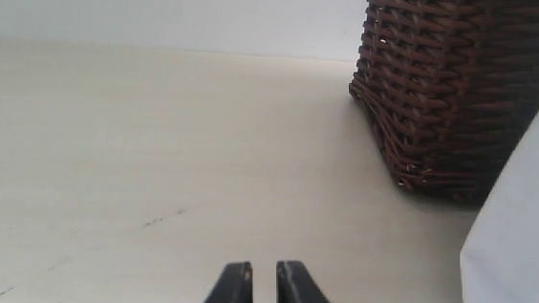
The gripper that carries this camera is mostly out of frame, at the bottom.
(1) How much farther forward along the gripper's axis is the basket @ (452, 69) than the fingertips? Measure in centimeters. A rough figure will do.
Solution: 25 centimetres
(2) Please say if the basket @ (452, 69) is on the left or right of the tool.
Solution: Right
